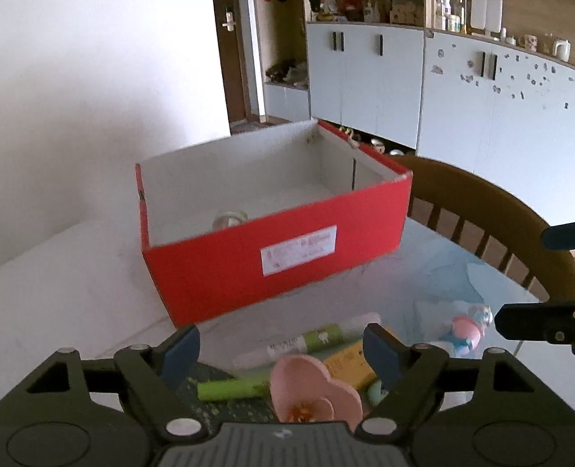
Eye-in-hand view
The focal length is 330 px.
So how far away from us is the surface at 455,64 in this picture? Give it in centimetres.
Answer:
Approx. 144.8 cm
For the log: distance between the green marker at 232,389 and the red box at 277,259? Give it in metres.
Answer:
Approx. 0.123 m
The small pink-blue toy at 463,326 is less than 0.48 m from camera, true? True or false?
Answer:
True
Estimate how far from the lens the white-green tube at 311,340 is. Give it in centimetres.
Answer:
Approx. 27.4 cm
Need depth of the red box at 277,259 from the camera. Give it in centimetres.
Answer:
Approx. 30.5 cm
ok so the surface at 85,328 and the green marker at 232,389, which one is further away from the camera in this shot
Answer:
The surface at 85,328
